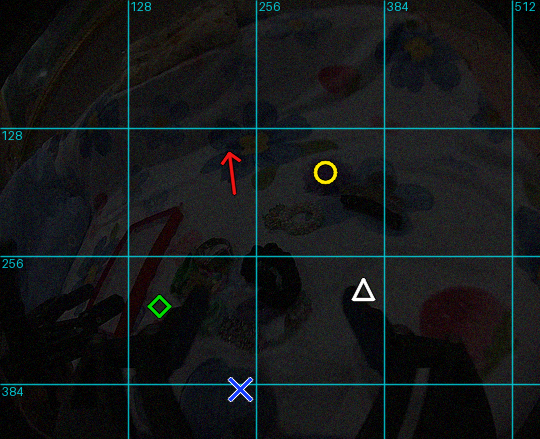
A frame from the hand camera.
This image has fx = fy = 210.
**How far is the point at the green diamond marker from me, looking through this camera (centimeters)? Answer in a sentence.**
In this image, the depth of the point at the green diamond marker is roughly 26.6 cm.

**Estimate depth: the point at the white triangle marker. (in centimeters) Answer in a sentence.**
Seen from the camera, the point at the white triangle marker lies at a depth of 18.3 cm.

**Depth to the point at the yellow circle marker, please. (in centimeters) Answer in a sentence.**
Looking through the camera, the point at the yellow circle marker is about 29.1 cm away.

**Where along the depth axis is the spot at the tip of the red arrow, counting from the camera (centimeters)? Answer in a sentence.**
From where the picture was taken, the spot at the tip of the red arrow is about 49.1 cm away.

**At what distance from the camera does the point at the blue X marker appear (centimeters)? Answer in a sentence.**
The range from the camera to the point at the blue X marker is 14.4 cm.

